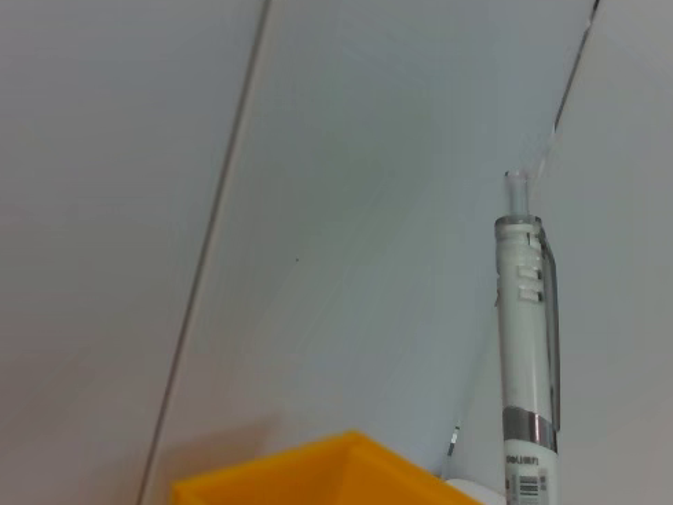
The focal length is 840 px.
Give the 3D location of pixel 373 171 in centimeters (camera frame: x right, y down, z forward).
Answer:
(2.2, -4.8, 49.4)

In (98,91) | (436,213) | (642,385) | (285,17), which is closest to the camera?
(98,91)

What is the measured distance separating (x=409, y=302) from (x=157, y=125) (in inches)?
11.45

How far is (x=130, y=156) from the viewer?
0.339 meters

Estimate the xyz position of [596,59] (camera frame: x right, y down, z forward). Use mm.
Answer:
(213, -158, 690)

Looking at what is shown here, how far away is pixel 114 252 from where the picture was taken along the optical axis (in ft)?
1.136

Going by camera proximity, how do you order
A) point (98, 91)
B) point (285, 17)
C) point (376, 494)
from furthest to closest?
point (376, 494) → point (285, 17) → point (98, 91)

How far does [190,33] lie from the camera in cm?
34.5

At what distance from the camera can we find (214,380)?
42.8cm

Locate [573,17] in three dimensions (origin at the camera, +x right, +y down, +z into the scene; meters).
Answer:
(0.187, -0.187, 0.668)

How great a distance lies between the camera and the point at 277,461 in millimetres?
422

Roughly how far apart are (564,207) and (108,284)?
0.464m

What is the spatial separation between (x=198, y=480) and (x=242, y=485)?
27 mm

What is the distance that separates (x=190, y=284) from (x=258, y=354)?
0.080 meters

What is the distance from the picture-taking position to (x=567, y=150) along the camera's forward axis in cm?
70.6

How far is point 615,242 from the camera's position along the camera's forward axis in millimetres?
690

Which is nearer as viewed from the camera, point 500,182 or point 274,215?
point 274,215

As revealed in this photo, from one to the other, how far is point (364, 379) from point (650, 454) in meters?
0.267

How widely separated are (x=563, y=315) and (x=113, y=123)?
490mm

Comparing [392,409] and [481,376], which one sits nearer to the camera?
[392,409]

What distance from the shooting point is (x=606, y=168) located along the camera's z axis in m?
0.691

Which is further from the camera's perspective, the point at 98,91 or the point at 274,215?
the point at 274,215

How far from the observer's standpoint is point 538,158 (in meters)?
0.709
